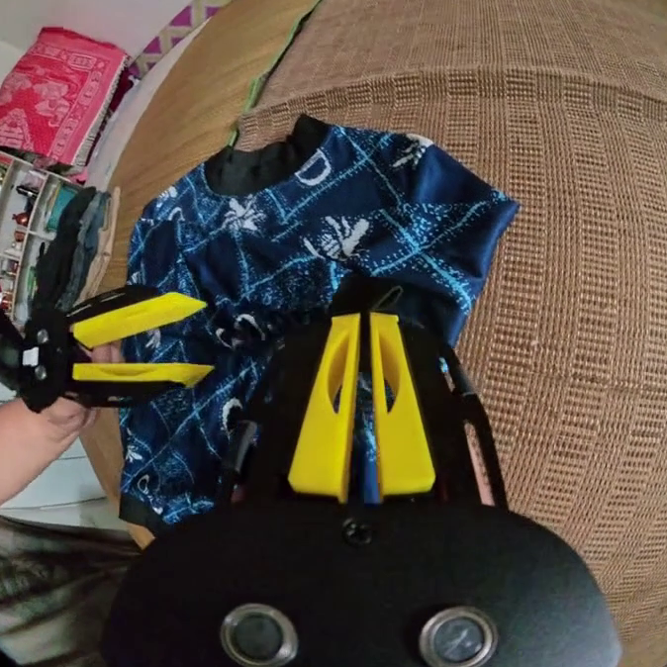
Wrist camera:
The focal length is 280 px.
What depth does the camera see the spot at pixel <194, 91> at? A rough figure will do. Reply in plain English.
It's 50 cm away.
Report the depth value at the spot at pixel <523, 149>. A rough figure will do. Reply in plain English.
Roughly 17 cm.
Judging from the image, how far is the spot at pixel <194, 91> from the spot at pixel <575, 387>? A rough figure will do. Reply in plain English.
About 90 cm.
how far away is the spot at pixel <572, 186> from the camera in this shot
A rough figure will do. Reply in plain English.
It's roughly 15 cm from the lens.
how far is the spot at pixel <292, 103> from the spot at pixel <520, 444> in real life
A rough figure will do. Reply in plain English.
I get 44 cm.
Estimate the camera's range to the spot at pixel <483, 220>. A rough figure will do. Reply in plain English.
I'd say 17 cm.
